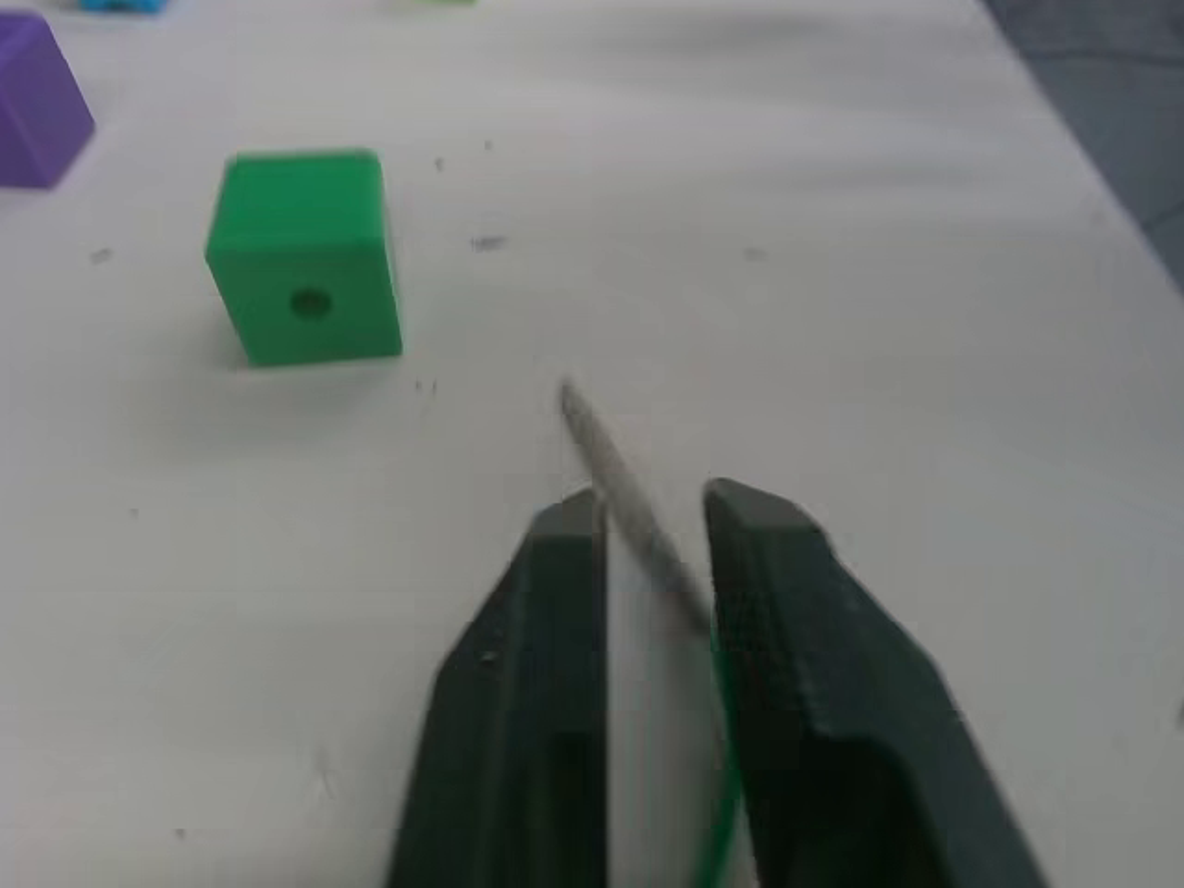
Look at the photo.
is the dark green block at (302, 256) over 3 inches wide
no
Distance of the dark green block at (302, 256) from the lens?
4.8 inches
